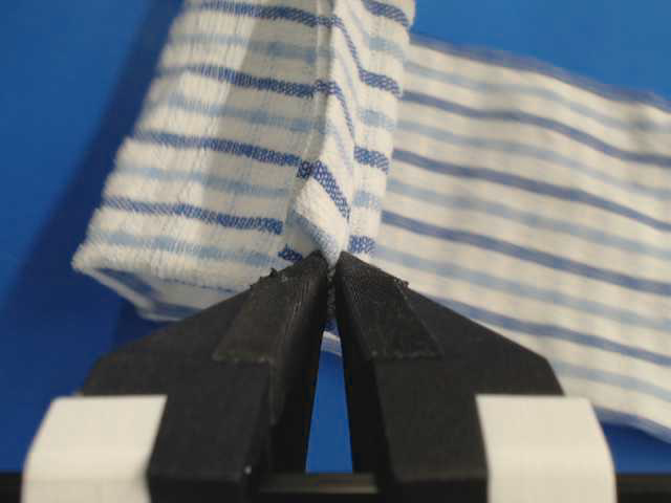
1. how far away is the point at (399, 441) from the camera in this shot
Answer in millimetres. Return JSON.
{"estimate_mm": 75}
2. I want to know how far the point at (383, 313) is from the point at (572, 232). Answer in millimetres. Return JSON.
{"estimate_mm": 146}
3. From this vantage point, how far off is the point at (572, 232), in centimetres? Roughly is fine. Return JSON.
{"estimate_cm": 23}
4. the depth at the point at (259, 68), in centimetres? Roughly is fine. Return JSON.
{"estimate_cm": 20}
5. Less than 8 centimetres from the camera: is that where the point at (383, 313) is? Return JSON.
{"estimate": false}
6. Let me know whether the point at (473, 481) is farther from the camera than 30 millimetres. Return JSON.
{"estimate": true}
